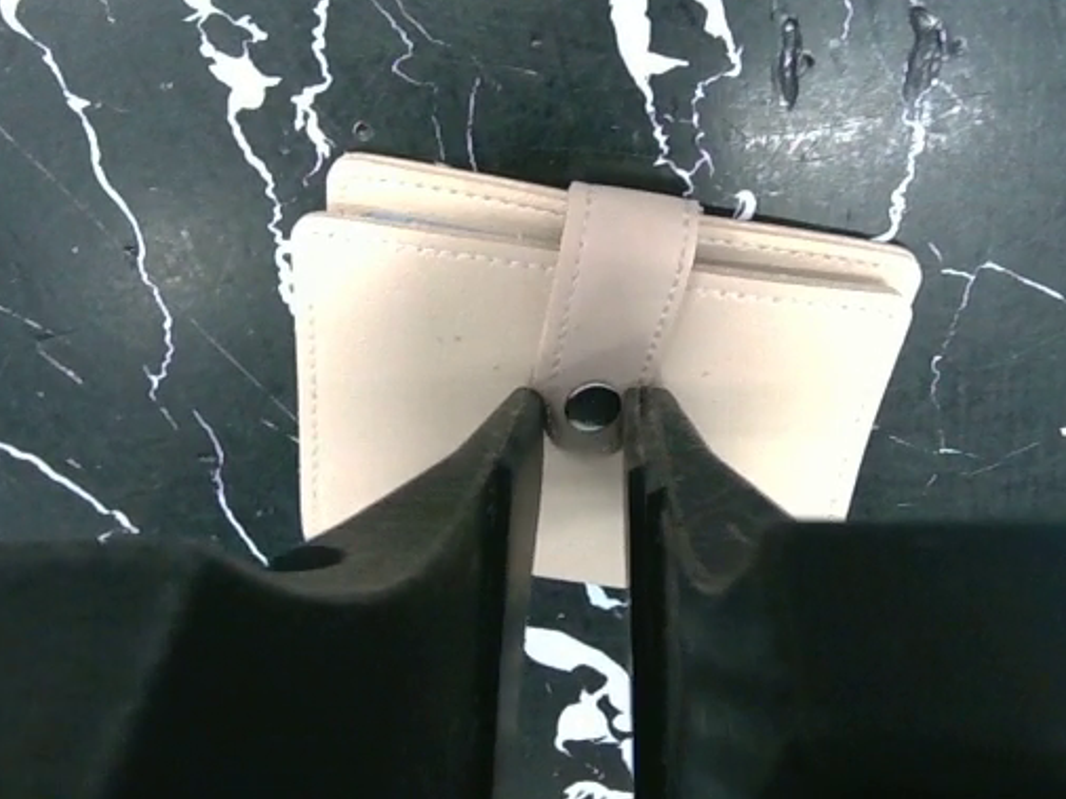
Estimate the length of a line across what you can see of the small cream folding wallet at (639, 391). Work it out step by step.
Real size ≈ 10.4 cm
Opposite edges: (298, 335), (869, 430)
Size in the image = √((869 - 298)² + (430 - 335)²) = 579 px
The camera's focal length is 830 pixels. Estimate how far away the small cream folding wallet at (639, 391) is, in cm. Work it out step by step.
Distance = focal length · real size / size in the image = 830 · 10.4 / 579 = 14.9 cm
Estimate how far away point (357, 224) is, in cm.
13.4
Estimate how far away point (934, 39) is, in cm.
13.1
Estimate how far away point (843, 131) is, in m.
0.138
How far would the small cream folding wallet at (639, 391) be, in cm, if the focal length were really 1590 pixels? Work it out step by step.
Distance = focal length · real size / size in the image = 1590 · 10.4 / 579 = 28.6 cm
